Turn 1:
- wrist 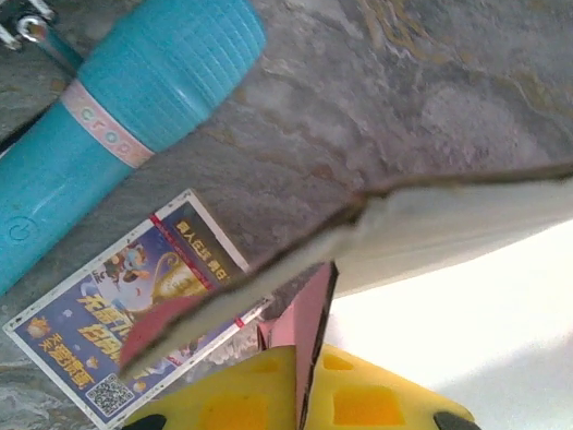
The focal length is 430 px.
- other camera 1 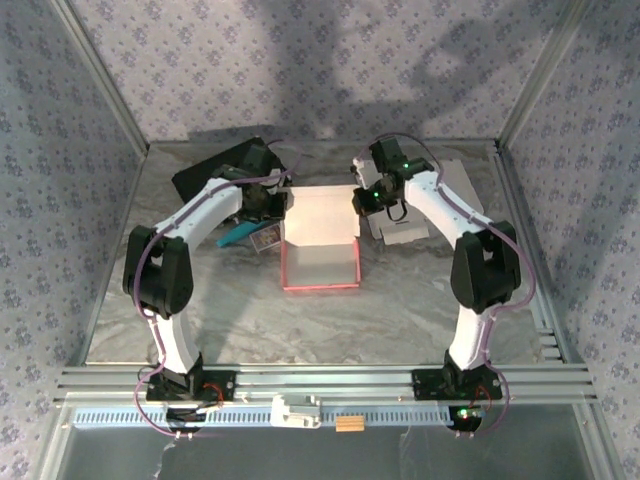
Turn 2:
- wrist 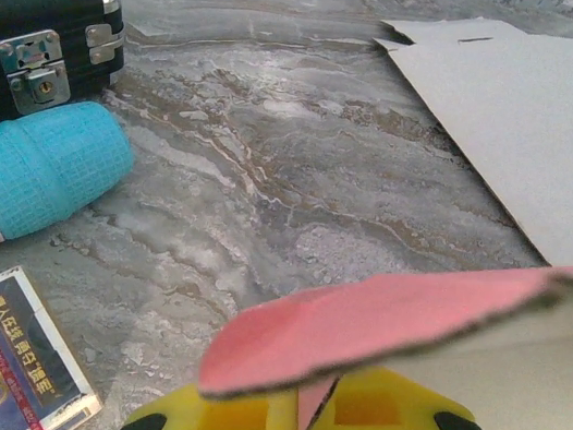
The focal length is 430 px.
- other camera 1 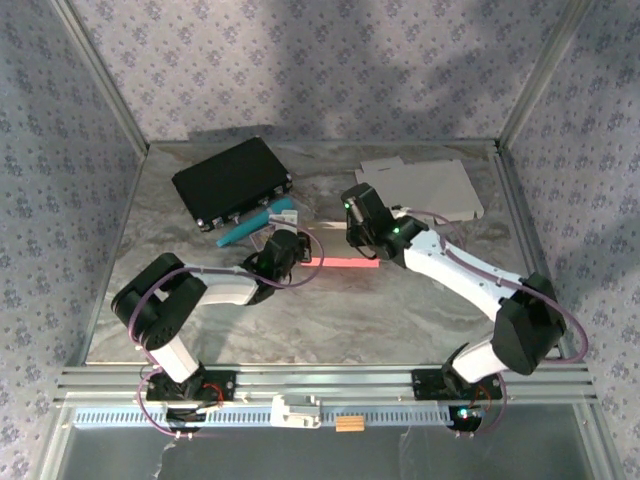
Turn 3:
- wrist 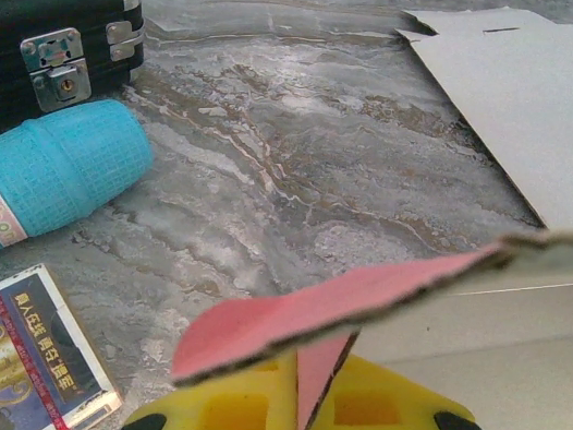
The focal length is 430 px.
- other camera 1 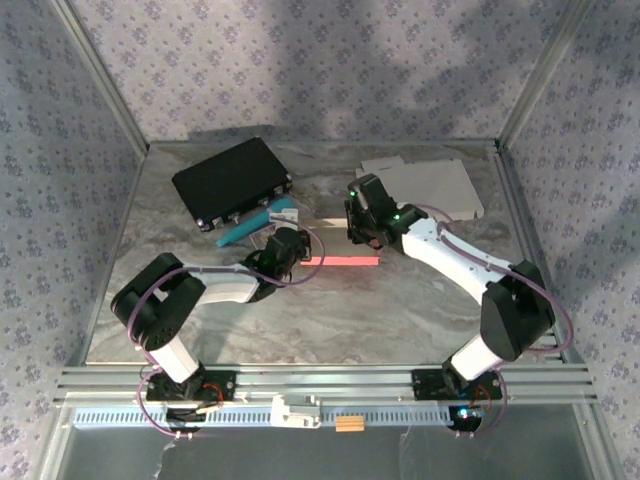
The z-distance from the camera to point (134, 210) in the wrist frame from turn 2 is 8.2 inches.
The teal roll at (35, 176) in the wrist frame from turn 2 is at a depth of 6.4 inches.
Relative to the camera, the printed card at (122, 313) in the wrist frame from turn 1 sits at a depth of 6.7 inches.
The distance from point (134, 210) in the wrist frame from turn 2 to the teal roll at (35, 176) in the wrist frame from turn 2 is 2.1 inches.
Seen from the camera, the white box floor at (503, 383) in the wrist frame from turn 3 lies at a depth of 7.5 inches.
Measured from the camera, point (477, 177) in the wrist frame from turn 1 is 8.6 inches away.
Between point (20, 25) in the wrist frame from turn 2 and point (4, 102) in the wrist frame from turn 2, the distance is 1.4 inches.
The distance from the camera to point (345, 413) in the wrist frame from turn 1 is 2.8 inches.
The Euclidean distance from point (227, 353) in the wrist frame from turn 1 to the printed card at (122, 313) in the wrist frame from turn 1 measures 2.2 inches.
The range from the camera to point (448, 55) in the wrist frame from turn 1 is 8.1 inches.
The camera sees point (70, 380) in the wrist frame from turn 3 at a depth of 5.6 inches.
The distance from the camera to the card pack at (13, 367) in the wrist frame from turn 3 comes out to 5.6 inches.
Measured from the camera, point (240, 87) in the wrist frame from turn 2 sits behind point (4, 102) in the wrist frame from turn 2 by 3.2 inches.
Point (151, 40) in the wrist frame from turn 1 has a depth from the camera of 5.4 inches.
